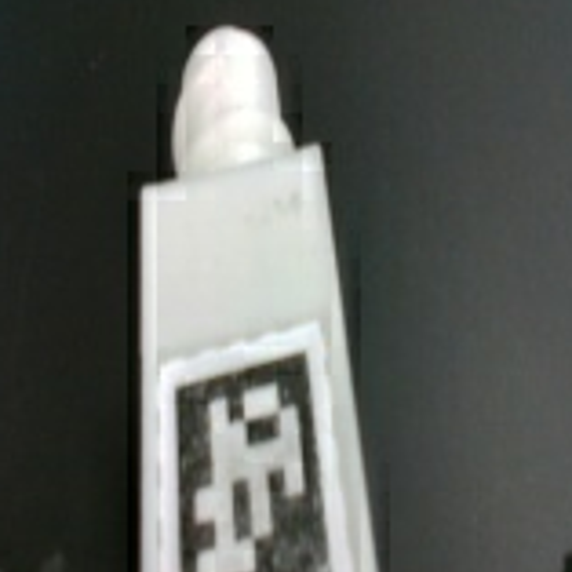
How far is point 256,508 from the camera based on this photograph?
0.076 metres

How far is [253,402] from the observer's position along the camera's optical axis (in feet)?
0.266

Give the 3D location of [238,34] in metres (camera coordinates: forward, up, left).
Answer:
(0.115, 0.028, 0.009)

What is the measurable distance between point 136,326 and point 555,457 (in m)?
0.085

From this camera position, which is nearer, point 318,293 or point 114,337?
point 318,293

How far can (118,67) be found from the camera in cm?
14.9

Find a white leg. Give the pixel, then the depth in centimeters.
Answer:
[245, 402], 8.1 centimeters

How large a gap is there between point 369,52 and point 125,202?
0.209 ft

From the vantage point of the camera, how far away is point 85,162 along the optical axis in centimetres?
13.9

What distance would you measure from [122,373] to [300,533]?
0.058 meters

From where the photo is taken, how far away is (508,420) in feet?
0.364

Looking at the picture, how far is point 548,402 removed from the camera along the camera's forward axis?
0.367ft

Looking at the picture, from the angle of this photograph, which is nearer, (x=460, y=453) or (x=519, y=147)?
(x=460, y=453)

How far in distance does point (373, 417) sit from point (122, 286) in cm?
5.7

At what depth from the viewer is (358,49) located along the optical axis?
0.482 feet

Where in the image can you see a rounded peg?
(231, 78)

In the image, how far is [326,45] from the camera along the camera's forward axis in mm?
148

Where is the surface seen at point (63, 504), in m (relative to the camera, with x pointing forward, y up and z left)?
(0.110, -0.024, 0.043)

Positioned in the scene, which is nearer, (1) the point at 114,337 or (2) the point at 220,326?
(2) the point at 220,326
